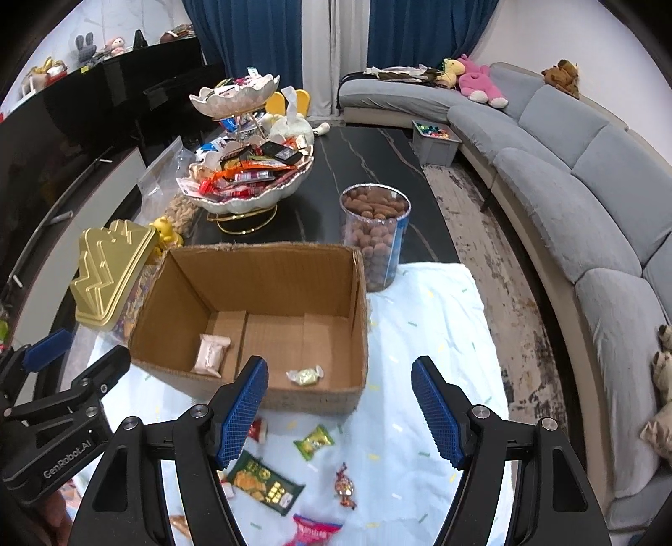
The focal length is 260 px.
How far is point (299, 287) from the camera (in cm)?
31.8
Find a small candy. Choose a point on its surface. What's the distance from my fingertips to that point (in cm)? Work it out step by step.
Where the fingertips would meet: at (342, 360), depth ≈ 12.9 cm
Small candy: at (305, 375), depth ≈ 31.7 cm
Ahead = object depth - fingertip depth = 31.7 - 12.9 = 18.8 cm
Right of the fingertips ≈ -4.5 cm
Down from the fingertips ≈ 7.3 cm
Distance = √(ahead² + right² + down²) = √(18.8² + (-4.5)² + 7.3²) = 20.7 cm
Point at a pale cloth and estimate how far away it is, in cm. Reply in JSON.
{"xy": [429, 336], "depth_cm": 36.4}
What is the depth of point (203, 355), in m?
0.305
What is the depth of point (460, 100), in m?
1.325
